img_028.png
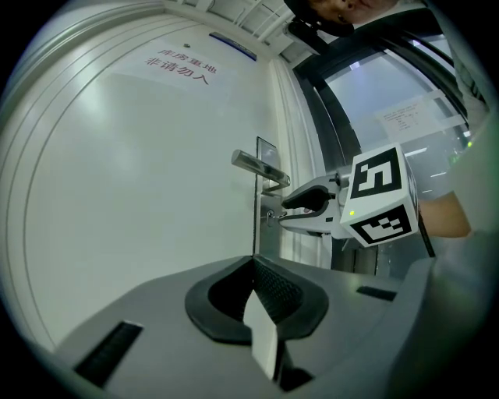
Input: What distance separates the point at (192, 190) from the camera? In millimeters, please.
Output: 173mm
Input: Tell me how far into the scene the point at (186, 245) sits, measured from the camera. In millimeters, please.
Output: 153mm
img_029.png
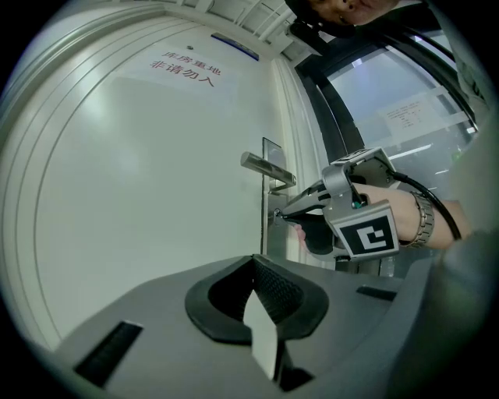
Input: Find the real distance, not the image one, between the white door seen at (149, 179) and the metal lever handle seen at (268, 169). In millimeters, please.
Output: 183mm
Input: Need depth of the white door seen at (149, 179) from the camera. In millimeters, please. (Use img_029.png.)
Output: 138mm
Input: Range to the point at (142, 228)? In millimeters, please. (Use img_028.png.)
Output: 122mm
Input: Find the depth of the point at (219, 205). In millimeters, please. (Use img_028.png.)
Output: 195mm
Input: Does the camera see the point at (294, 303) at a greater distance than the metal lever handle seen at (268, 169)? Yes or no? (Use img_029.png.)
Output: no
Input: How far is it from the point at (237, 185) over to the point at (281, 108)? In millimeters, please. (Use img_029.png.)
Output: 379mm
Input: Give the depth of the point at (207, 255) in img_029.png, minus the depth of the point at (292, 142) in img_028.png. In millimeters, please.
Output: -157mm
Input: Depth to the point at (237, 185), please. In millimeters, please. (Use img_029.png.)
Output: 221mm
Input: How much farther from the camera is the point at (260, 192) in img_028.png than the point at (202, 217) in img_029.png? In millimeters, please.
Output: 73mm
